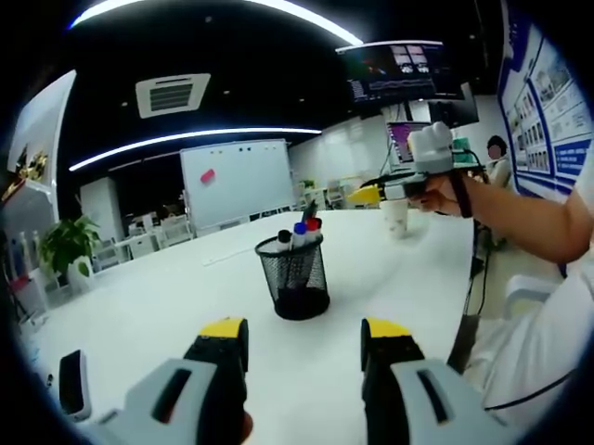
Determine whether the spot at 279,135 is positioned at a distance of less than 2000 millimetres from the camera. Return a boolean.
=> False
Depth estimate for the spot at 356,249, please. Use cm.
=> Its depth is about 44 centimetres.
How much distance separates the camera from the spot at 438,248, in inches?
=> Around 13 inches.
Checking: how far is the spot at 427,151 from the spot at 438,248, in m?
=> 0.21 metres or so.
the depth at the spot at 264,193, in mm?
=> Close to 1517 millimetres.
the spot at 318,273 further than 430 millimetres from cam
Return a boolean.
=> False
